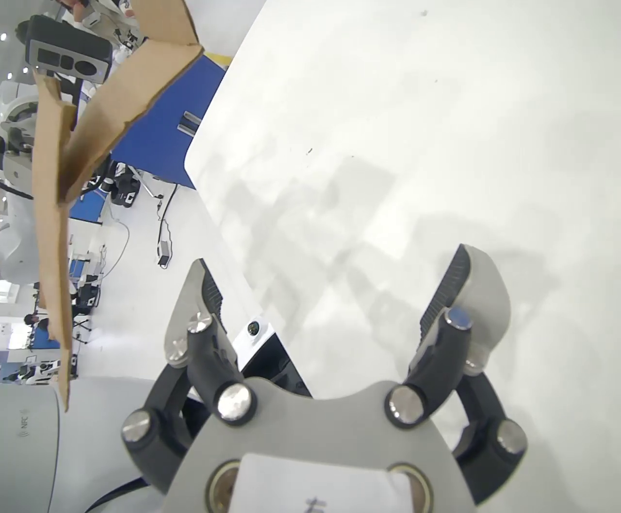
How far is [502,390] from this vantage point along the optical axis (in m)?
0.154

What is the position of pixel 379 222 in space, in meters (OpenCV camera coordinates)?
(0.064, -0.021, 0.238)

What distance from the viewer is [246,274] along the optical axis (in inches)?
13.91

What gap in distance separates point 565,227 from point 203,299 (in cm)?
22.6

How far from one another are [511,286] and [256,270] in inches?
11.33

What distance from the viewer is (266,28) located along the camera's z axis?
51.5 centimetres

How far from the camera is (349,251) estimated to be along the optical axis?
0.253 m

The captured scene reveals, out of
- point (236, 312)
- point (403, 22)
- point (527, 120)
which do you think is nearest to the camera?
point (527, 120)

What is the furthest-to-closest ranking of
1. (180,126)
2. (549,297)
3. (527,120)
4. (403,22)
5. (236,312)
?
(236,312) > (180,126) > (403,22) > (527,120) > (549,297)

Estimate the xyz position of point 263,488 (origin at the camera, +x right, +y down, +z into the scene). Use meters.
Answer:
(-0.011, 0.049, 0.042)

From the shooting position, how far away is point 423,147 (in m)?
0.227

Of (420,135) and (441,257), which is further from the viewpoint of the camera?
(420,135)

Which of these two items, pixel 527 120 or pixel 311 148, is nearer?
pixel 527 120

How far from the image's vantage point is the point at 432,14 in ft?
0.825

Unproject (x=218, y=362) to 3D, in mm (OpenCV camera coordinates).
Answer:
(-31, 37, 70)

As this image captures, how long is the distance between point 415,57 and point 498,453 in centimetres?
33.6

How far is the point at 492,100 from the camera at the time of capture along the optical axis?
7.76 inches

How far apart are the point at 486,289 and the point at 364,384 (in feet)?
0.598

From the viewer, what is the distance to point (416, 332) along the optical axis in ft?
0.644

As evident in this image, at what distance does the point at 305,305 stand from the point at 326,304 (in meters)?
0.031

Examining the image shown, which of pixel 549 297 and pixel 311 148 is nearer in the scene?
pixel 549 297

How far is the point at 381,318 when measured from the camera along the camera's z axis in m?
0.217
